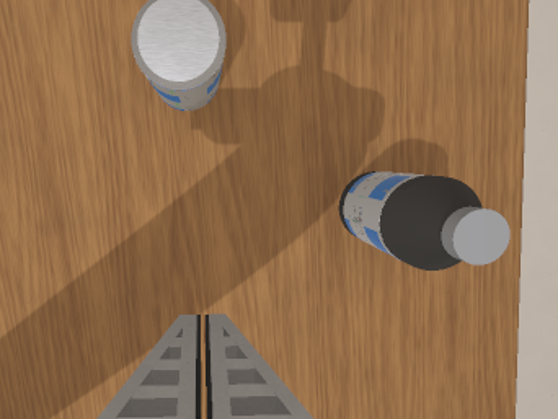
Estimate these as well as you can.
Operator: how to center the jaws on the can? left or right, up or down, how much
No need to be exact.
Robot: 11 mm to the left, 36 mm up.
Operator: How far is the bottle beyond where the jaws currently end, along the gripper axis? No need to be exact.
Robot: 169 mm.
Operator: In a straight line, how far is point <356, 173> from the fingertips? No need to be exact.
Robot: 343 mm.
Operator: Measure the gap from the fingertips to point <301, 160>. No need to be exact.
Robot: 328 mm.
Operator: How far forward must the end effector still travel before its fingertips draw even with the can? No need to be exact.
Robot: 203 mm.
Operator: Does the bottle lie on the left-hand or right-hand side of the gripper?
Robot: Right.
